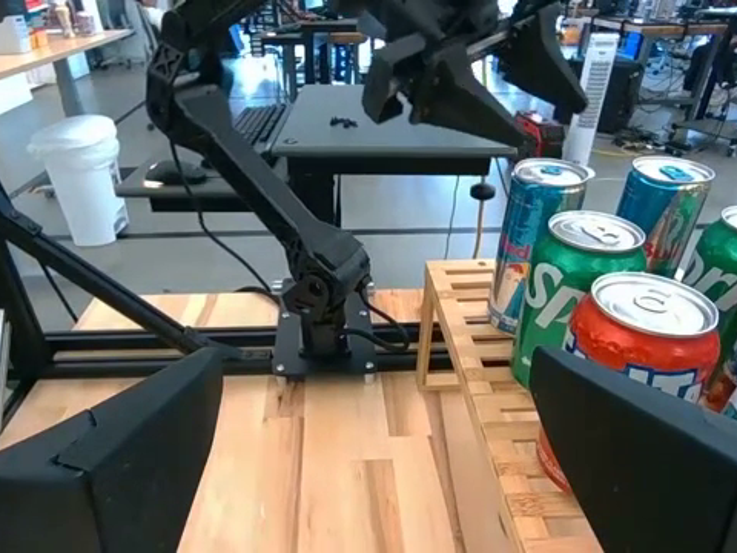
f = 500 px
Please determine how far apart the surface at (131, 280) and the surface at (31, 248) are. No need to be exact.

1917 millimetres.

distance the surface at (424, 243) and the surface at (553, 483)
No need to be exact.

2333 millimetres.

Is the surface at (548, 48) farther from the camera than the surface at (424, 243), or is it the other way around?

The surface at (424, 243).

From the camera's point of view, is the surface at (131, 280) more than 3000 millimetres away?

Nope.

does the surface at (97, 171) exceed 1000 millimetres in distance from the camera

Yep.

